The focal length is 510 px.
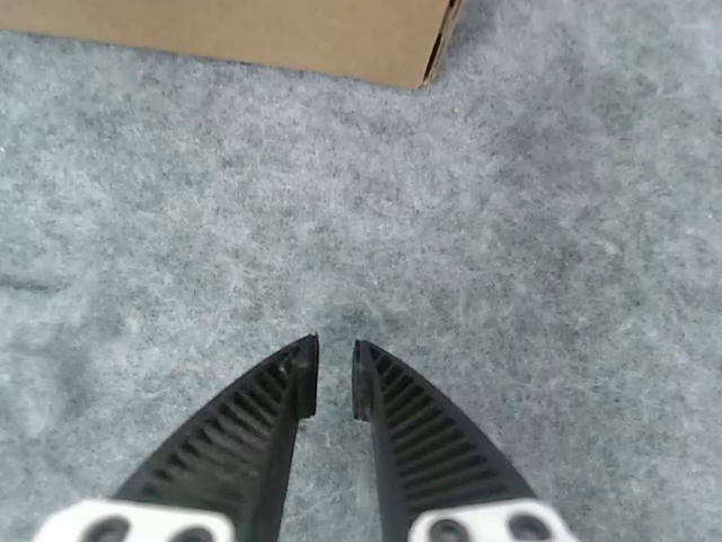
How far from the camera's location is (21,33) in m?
0.154

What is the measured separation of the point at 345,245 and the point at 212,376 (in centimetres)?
5.2

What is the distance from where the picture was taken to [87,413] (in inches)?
5.48

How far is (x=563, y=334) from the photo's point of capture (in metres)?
0.146

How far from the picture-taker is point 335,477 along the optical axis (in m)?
0.139

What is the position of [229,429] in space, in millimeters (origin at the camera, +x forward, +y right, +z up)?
(93, -26, -29)

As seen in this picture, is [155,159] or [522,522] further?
[155,159]

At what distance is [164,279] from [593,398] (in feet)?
0.414

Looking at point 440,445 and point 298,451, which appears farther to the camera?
point 298,451

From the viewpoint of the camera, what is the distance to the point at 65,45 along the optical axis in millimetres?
154

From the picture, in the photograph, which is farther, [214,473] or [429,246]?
[429,246]

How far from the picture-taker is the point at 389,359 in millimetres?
123

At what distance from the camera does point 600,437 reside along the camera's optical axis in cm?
14.2

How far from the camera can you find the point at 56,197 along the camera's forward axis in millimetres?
147

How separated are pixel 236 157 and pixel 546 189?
0.093m

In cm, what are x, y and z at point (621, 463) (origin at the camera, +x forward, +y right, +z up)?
(14.1, 6.9, -5.3)

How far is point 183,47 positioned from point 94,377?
0.321ft

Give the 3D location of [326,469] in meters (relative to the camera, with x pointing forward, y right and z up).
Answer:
(0.139, -0.012, -0.054)

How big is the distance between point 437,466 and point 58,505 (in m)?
0.108

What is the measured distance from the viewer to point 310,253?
0.484ft

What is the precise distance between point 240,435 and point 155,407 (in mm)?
60
